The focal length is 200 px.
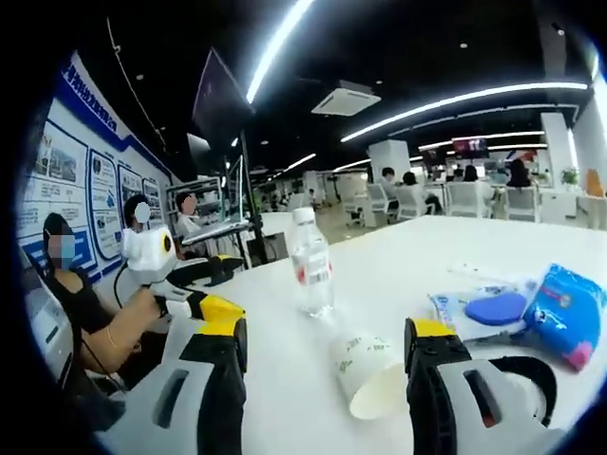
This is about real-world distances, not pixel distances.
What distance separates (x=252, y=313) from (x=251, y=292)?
0.331 ft

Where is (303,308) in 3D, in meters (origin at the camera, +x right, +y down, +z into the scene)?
(-0.039, 0.143, 0.353)

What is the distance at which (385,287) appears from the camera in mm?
380

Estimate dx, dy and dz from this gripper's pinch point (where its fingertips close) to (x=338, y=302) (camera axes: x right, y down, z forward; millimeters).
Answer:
(15, 77, 228)

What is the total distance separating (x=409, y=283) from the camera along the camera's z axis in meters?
0.370

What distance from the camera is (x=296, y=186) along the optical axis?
546.8 centimetres

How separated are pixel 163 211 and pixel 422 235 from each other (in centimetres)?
490.5

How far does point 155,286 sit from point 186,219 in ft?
7.230

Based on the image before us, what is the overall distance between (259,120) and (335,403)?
4.705m

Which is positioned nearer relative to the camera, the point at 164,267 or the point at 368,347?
the point at 368,347

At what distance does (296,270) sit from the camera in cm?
30.5

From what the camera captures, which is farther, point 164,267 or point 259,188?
point 259,188

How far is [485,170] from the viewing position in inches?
94.99

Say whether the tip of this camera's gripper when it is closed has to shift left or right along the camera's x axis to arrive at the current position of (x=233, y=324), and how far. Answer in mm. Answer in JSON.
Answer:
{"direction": "left", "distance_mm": 60}

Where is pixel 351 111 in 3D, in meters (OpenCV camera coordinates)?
(0.574, -2.518, 3.691)

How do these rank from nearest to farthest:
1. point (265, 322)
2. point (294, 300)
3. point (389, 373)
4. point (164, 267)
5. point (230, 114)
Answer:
point (389, 373) → point (164, 267) → point (265, 322) → point (294, 300) → point (230, 114)

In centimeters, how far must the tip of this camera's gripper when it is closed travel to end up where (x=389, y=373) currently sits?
6.5

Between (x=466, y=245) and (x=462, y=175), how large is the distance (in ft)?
7.690

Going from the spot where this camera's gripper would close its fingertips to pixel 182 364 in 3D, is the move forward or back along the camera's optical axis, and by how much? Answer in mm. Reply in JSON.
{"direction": "back", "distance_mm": 75}

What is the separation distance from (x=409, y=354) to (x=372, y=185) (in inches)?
150.84

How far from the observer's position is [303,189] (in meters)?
5.516

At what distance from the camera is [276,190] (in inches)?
211.26

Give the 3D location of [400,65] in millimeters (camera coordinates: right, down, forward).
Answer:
(1204, -2600, 2204)

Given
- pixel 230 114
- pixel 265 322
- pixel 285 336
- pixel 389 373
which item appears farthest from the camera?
pixel 230 114

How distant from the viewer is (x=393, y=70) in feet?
7.745

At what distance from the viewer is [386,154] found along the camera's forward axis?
513.9cm

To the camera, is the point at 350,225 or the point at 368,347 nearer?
the point at 368,347
